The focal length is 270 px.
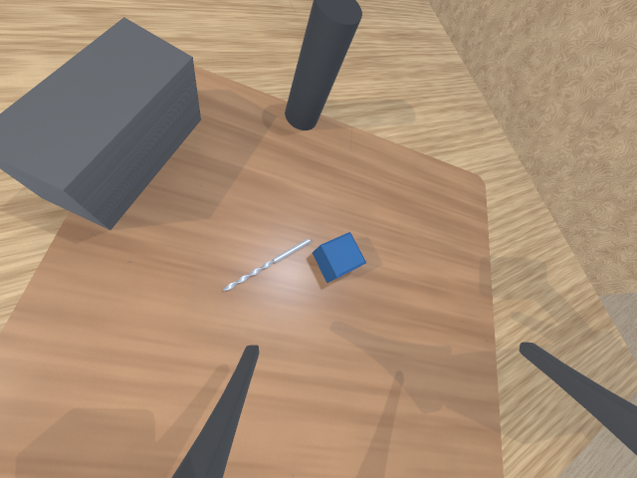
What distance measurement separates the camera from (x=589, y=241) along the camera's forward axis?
46.2cm

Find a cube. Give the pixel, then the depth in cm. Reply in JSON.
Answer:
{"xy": [338, 257], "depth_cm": 15.4}

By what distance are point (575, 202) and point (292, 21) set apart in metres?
0.530

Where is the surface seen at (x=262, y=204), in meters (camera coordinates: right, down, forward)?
(-0.035, -0.022, 0.172)

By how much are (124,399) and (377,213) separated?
17.5 cm

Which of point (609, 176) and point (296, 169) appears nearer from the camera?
point (296, 169)

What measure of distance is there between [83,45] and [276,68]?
121 mm

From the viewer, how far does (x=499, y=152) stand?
0.855 feet

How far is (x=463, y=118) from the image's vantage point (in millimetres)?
261

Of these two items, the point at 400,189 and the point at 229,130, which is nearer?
the point at 229,130

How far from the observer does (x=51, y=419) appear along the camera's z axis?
11.4cm

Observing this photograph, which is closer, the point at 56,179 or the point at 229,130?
the point at 56,179

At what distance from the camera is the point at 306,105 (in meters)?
0.177

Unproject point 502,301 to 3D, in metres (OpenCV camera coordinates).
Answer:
(0.139, 0.047, 0.207)

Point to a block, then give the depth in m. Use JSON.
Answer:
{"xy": [102, 123], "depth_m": 0.113}

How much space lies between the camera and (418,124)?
9.39 inches

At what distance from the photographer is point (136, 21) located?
0.609 ft

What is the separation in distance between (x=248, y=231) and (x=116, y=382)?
0.094 m

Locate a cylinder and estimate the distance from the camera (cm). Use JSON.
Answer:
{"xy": [320, 59], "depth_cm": 14.7}

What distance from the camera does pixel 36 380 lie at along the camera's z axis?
11.7cm
